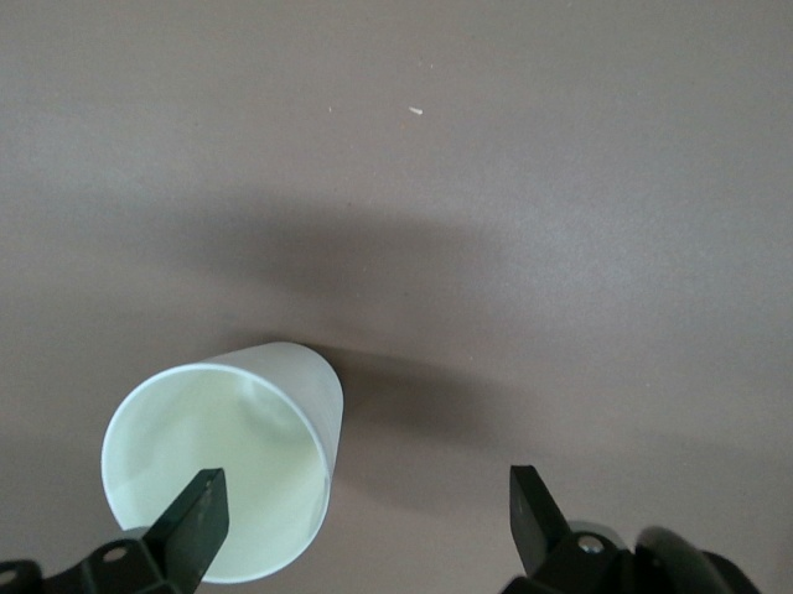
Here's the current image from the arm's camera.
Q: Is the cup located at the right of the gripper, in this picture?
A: No
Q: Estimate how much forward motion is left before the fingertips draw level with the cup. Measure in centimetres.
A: 7.3 centimeters
